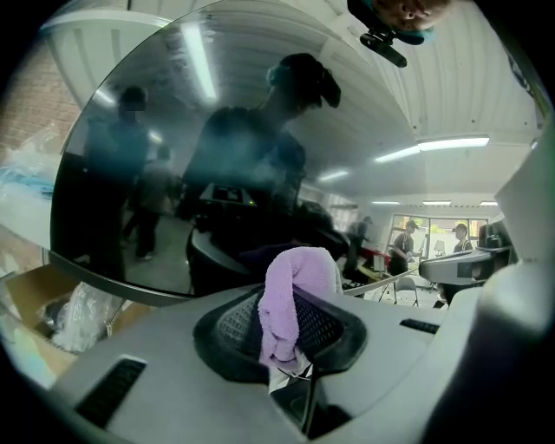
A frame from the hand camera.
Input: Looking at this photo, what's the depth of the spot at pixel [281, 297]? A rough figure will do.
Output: ~3 in
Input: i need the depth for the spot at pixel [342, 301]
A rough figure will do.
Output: ~3 in
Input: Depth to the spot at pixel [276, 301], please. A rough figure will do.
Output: ~3 in
